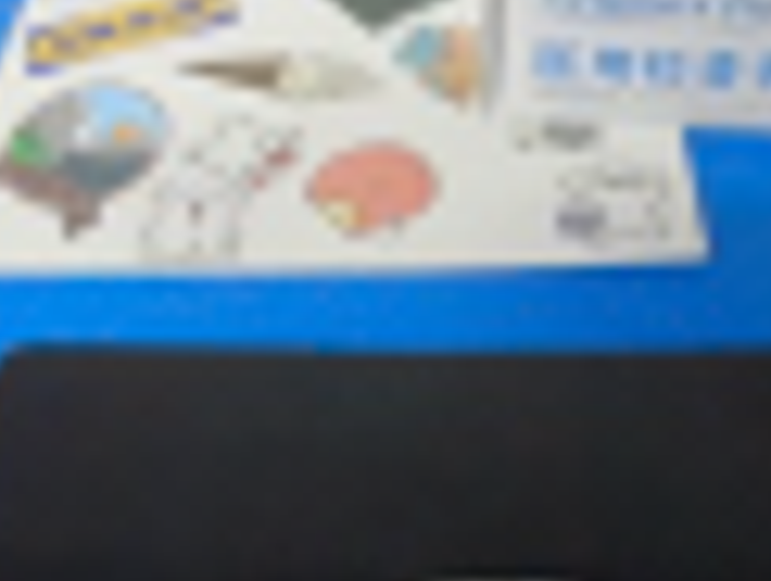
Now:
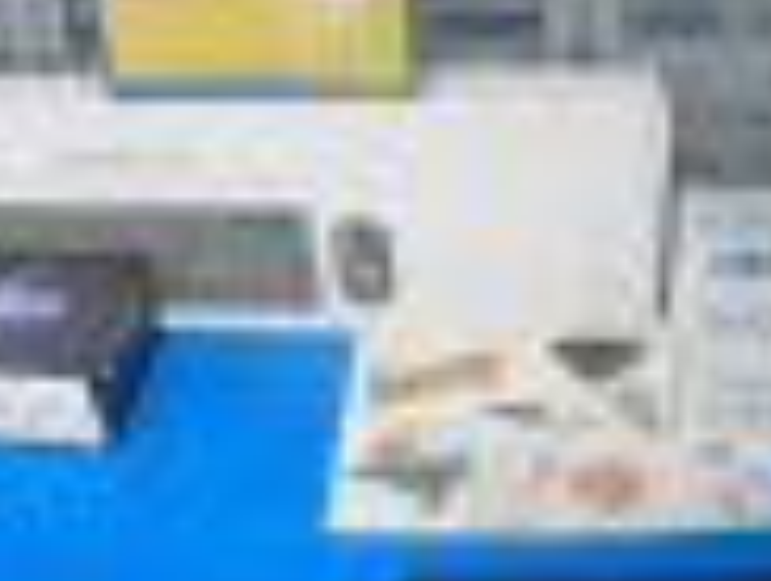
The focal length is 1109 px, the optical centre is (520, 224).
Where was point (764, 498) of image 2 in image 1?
[646, 213]
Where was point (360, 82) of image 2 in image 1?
out of view
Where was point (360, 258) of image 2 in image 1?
out of view
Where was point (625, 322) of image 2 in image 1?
out of view
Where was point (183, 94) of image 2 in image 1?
out of view
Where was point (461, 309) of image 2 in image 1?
out of view
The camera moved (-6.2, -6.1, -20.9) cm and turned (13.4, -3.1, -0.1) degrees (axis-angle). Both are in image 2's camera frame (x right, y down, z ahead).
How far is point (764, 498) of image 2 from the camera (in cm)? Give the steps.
In image 1: (646, 213)
Lens distortion: too large to triangulate
Depth by eye ≈ 48.4 cm
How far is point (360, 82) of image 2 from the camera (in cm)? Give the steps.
In image 1: out of view, so can't triangulate
Depth by eye ≈ 49.9 cm
